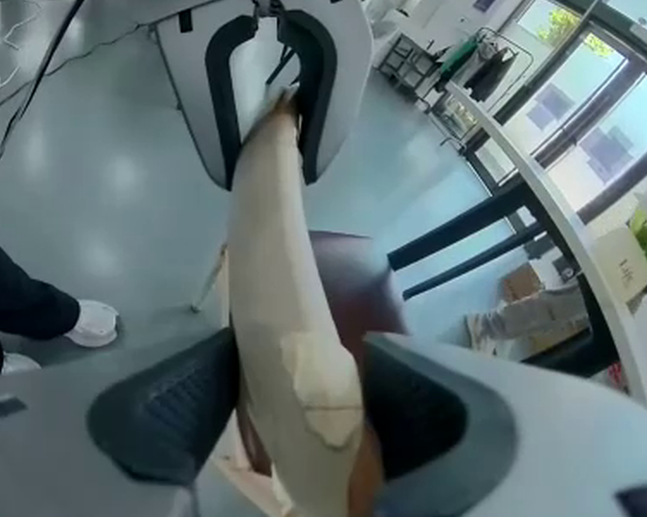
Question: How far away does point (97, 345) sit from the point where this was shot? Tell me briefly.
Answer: Roughly 50.8 cm from the viewpoint.

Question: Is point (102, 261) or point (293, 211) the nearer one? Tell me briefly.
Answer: Closer: point (293, 211)

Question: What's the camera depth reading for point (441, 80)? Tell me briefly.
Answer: Roughly 286.7 cm.

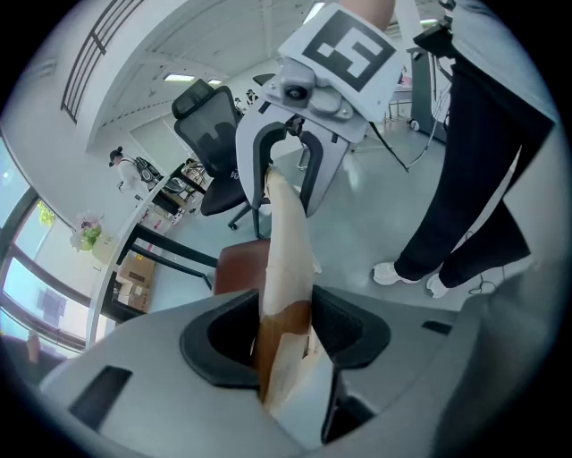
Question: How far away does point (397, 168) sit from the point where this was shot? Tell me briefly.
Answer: Roughly 89.5 cm from the viewpoint.

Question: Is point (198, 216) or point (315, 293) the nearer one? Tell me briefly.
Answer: Closer: point (315, 293)

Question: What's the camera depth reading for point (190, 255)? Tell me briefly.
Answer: Roughly 59.4 cm.

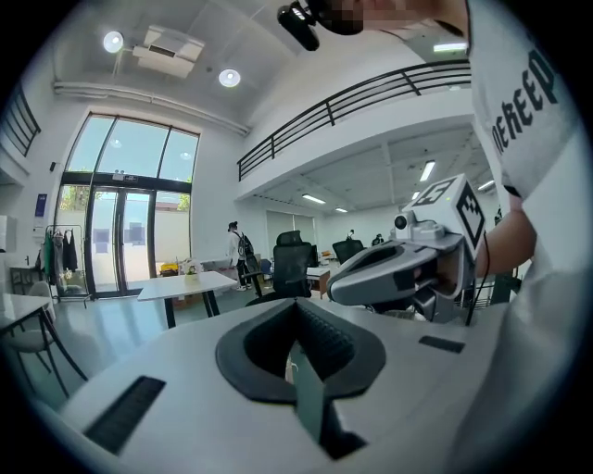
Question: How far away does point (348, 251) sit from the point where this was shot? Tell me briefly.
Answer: Roughly 147.1 cm from the viewpoint.

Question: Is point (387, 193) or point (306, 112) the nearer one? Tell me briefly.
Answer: Closer: point (306, 112)

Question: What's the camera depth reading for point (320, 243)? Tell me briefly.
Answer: Roughly 654.4 cm.

